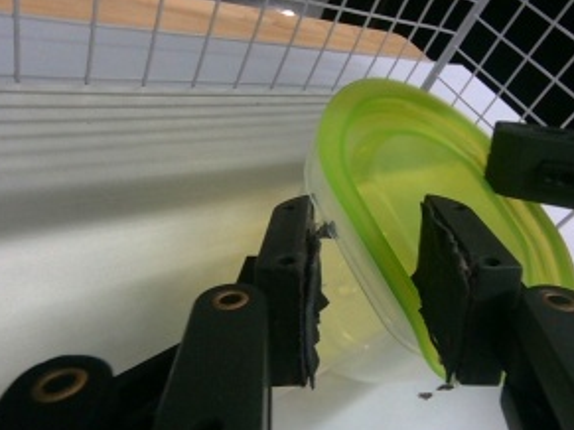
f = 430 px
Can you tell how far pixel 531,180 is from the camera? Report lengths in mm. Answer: Approximately 150 millimetres.
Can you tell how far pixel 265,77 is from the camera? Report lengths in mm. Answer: Approximately 277 millimetres.
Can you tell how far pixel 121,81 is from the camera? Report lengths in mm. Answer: Approximately 211 millimetres.
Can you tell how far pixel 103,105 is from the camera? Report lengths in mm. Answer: Approximately 194 millimetres.
